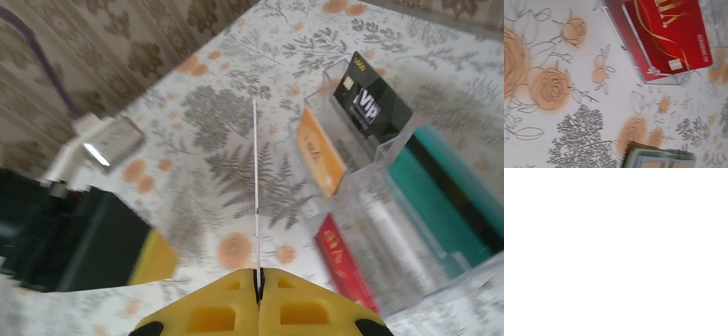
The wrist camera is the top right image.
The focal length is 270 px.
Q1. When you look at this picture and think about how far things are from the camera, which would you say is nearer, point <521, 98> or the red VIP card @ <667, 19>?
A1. Point <521, 98>.

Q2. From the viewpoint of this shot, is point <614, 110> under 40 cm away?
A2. Yes.

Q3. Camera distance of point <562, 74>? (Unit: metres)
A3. About 0.172 m.

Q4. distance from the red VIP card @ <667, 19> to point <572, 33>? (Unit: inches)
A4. About 2.6 in.

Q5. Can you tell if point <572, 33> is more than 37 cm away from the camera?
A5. No.

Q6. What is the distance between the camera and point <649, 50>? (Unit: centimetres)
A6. About 21.5 cm.

